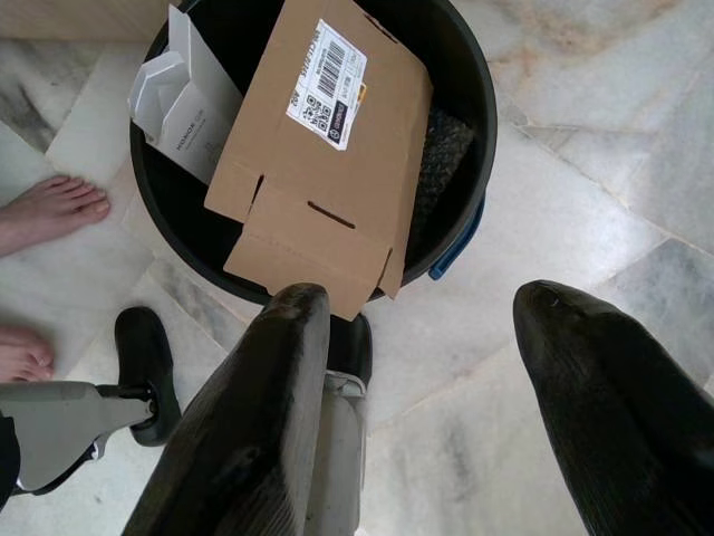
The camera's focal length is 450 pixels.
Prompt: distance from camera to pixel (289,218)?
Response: Approximately 30.4 cm.

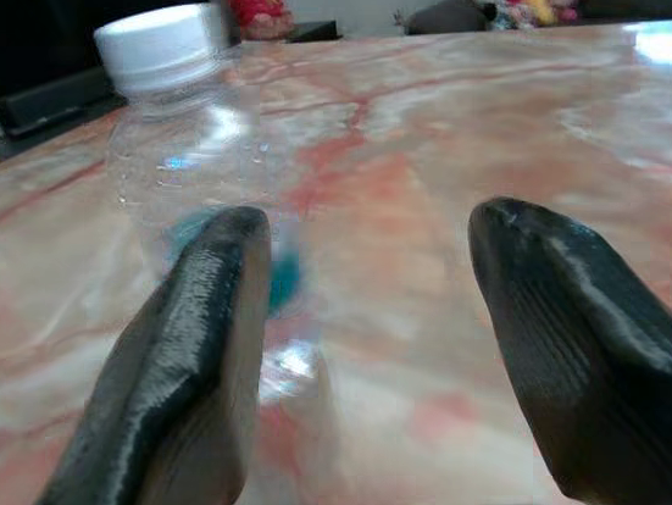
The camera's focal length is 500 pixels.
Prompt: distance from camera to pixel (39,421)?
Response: Approximately 20.1 cm.

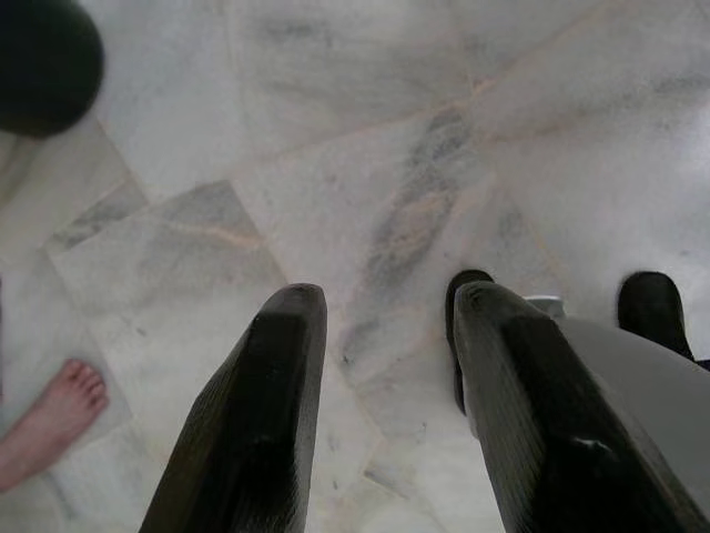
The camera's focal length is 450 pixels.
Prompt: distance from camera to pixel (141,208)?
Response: Approximately 69.5 cm.

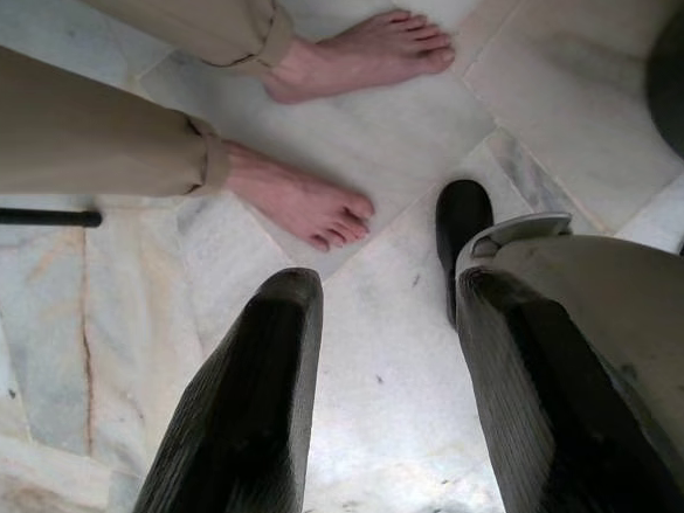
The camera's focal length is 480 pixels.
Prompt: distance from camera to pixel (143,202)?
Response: Approximately 70.0 cm.

